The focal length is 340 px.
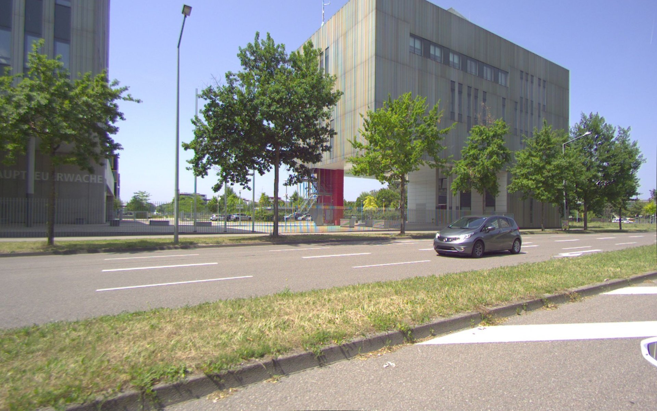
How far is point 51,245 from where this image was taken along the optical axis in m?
13.6

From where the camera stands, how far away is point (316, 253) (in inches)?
479

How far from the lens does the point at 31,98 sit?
40.5 feet

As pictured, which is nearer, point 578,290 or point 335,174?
point 578,290

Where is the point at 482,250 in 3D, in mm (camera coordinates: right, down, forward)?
(5984, 1598, 13254)

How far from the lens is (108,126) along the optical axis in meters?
15.5

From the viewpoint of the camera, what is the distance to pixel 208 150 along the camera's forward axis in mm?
18551

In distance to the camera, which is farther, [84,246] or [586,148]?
[586,148]

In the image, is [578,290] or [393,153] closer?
[578,290]

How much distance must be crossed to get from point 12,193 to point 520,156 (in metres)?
50.3

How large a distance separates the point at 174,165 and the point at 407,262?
1268 centimetres

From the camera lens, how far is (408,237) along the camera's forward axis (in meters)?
20.6

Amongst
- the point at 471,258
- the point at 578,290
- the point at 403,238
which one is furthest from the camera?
the point at 403,238

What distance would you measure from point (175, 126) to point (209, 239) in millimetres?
5630

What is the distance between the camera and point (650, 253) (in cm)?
1034

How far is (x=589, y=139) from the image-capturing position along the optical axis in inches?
1529

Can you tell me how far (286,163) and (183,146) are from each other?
7.65 m

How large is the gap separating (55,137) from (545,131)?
1521 inches

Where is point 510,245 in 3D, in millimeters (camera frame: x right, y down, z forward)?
(7160, 1432, 13448)

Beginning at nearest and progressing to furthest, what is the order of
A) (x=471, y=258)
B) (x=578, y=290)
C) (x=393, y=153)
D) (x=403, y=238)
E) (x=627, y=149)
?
1. (x=578, y=290)
2. (x=471, y=258)
3. (x=403, y=238)
4. (x=393, y=153)
5. (x=627, y=149)

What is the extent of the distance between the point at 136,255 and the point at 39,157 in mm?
31251

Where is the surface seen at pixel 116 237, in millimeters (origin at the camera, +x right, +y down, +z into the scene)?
(-11254, 1510, 17643)

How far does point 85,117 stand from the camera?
46.2 feet
